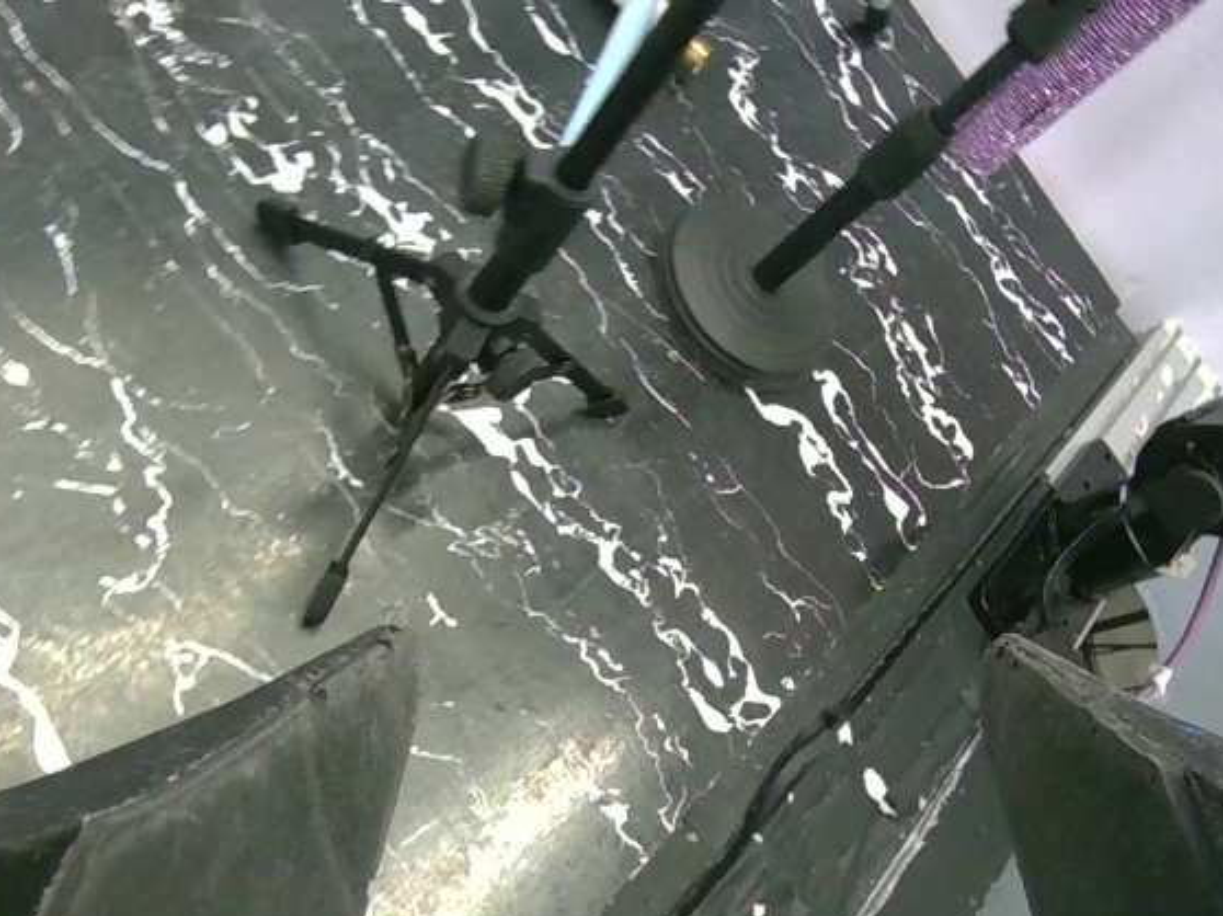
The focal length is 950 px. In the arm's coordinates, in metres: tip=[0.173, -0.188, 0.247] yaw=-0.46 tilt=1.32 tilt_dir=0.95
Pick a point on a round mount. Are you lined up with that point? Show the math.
Round mount: at (750, 329)
Going straight down, the gripper lands at: (338, 800)
Offset right in the picture ≈ 0.164 m
Offset up in the picture ≈ 0.246 m
Picture right, in the arm's axes = (cos(yaw), sin(yaw)) = (cos(-0.46), sin(-0.46)) = (0.896, -0.444)
Picture up, in the arm's axes = (-sin(yaw), cos(yaw)) = (0.444, 0.896)
Move = offset right * picture right + offset up * picture up = 0.164 * (0.896, -0.444) + 0.246 * (0.444, 0.896) = (0.256, 0.148) m
Target = tip + move = (0.173, -0.188) + (0.256, 0.148) = (0.429, -0.040) m
Distance to move = sqrt(0.256^2 + 0.148^2) = 0.296 m
Lined up (within 0.02 m)? 0.296 >= 0.02, so no
